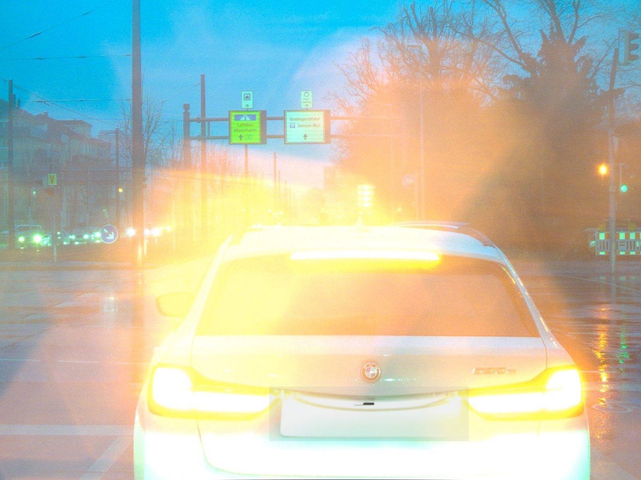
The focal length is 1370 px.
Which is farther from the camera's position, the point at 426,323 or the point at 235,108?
the point at 235,108

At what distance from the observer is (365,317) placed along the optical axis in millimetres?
4902

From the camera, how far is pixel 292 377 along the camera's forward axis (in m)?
4.88

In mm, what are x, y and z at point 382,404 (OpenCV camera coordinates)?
(219, 577, 4848)

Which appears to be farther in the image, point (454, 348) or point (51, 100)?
point (51, 100)

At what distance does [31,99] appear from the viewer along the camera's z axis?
159ft

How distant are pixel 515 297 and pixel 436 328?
30 cm

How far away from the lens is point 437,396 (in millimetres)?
4872

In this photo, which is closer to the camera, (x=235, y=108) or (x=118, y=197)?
(x=118, y=197)

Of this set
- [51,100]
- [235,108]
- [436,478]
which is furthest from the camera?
[235,108]

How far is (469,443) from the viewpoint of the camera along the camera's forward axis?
4878mm

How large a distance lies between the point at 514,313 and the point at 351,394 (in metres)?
0.65

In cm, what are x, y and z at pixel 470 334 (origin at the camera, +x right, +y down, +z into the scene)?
(53, 34, 490)

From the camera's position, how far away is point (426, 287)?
487 cm

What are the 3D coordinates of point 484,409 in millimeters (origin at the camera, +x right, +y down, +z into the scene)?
(586, 603, 4897)

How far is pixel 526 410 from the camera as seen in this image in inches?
192

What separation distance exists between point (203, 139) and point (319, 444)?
64.9m

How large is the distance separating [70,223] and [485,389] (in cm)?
4066

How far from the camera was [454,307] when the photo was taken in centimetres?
488

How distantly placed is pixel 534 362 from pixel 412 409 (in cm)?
47

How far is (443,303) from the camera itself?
491 centimetres

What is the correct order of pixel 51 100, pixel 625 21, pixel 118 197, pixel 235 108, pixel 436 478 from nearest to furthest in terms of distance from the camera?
pixel 436 478 < pixel 625 21 < pixel 118 197 < pixel 51 100 < pixel 235 108

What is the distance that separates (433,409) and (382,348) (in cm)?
29
